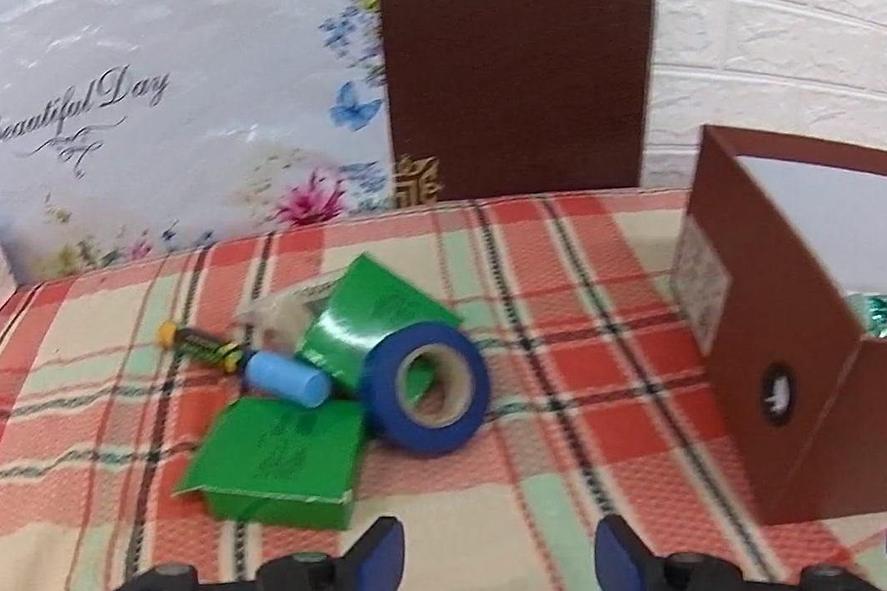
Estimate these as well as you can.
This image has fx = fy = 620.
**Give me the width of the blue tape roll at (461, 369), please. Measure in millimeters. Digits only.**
59

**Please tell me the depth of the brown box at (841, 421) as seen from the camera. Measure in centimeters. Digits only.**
20.3

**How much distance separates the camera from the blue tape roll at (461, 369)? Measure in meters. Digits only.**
0.281

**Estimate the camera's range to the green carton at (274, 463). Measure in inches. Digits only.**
9.7

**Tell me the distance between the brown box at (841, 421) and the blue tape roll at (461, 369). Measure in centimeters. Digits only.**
16.4

